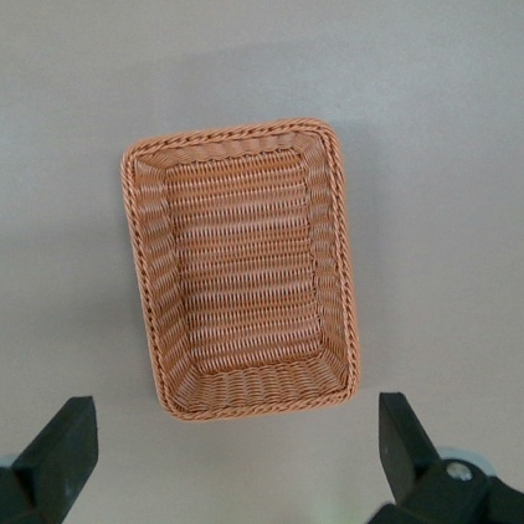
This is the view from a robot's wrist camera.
Does the orange-yellow woven tray measure less than 4.4 inches from side to side? Answer yes or no.
no
